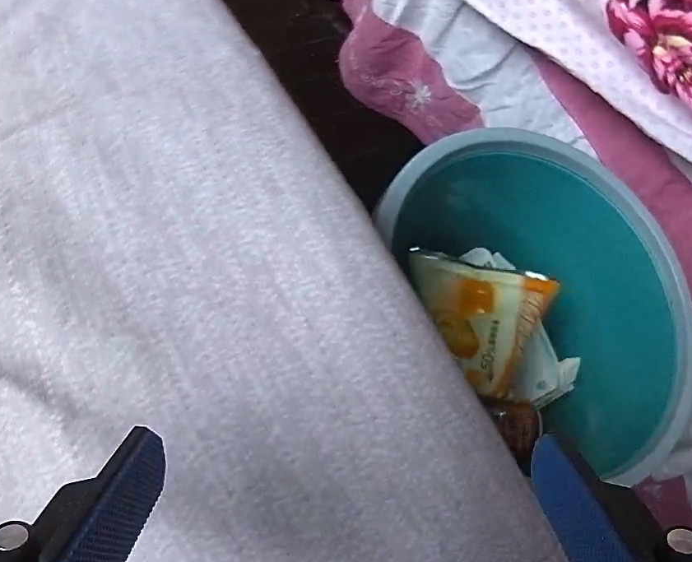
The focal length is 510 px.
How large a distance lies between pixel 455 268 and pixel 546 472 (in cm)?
25.8

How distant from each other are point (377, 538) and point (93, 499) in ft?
0.325

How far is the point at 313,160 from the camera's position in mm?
200

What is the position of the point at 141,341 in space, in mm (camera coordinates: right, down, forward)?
(-68, 20, 158)

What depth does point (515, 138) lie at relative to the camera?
1.011 ft

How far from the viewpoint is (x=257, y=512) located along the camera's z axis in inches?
5.64

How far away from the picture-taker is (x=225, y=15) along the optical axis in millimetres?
231

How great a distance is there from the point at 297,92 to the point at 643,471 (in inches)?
33.13

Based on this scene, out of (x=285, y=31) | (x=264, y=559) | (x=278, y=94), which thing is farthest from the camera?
(x=285, y=31)

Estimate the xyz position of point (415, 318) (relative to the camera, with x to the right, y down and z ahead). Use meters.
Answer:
(0.025, 0.013, 0.182)

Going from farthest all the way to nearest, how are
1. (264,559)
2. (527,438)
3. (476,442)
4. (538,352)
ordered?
1. (538,352)
2. (527,438)
3. (476,442)
4. (264,559)

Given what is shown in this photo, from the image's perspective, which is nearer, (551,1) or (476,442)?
(476,442)

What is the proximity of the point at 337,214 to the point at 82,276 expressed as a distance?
0.097m

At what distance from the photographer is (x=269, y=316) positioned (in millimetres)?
171

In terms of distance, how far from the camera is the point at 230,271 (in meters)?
0.175

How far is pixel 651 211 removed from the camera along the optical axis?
364 mm

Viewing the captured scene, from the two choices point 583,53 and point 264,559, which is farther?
point 583,53

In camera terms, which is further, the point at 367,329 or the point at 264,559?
the point at 367,329

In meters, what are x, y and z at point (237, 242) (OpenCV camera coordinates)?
(-0.039, -0.014, 0.180)

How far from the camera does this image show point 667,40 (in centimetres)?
28.3

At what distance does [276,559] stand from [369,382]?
66 millimetres

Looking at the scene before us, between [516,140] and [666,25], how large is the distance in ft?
0.517

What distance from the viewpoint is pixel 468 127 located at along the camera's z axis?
21.82 inches
